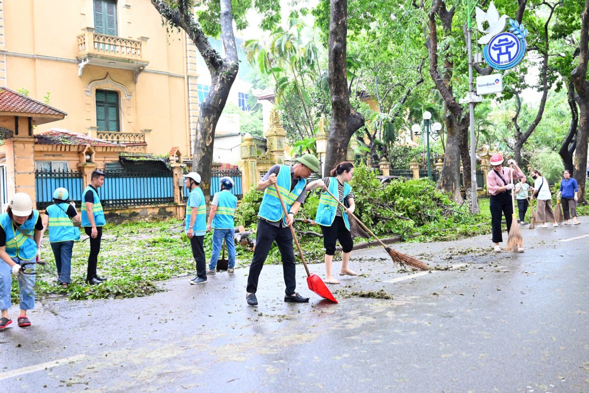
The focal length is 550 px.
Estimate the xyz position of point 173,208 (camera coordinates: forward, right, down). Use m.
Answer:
(21.33, -4.71, 0.48)

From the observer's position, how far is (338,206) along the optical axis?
804cm

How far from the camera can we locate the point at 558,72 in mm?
27453

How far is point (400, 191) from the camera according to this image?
15047 millimetres

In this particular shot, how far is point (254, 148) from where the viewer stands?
22.9 meters

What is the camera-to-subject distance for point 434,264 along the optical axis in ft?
30.4

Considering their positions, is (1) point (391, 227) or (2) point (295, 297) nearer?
(2) point (295, 297)

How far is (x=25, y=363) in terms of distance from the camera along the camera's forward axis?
15.4 feet

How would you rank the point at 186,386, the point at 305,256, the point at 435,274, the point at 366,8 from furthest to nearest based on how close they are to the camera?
the point at 366,8, the point at 305,256, the point at 435,274, the point at 186,386

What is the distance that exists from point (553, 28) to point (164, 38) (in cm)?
1814

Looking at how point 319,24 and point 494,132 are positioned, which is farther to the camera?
point 494,132

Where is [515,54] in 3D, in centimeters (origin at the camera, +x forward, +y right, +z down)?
(1541, 619, -399)

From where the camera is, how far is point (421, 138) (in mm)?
44625

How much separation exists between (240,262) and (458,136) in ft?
41.8

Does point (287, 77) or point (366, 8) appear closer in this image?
point (366, 8)

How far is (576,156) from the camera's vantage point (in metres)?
24.3

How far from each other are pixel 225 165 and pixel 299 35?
394 inches

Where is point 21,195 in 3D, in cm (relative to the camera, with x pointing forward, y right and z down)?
(598, -297, -2)

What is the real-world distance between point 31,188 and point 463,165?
587 inches

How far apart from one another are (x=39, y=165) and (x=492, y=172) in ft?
48.1

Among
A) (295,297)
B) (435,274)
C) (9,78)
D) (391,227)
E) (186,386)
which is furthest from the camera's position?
(9,78)

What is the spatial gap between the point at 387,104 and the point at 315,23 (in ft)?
62.5

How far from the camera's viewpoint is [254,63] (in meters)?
33.5
